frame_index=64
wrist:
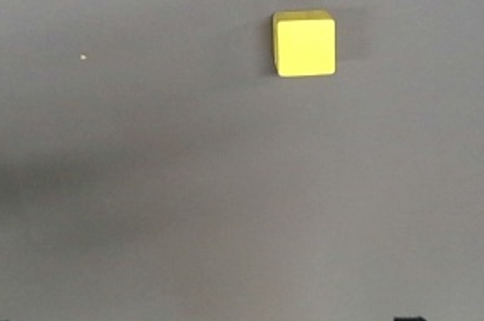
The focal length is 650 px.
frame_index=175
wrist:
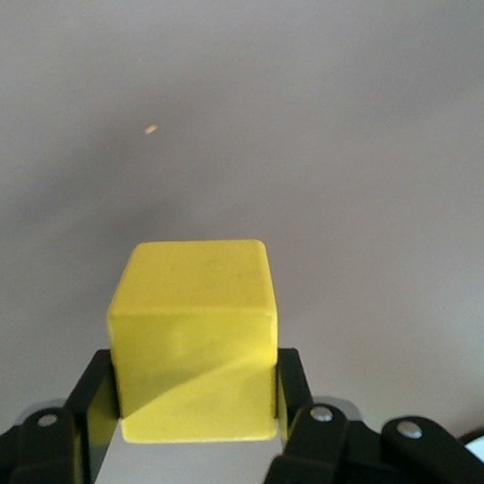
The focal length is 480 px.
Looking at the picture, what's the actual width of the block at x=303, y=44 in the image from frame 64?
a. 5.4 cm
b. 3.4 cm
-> a.
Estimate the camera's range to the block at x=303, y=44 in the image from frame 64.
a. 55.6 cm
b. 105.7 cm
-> a.
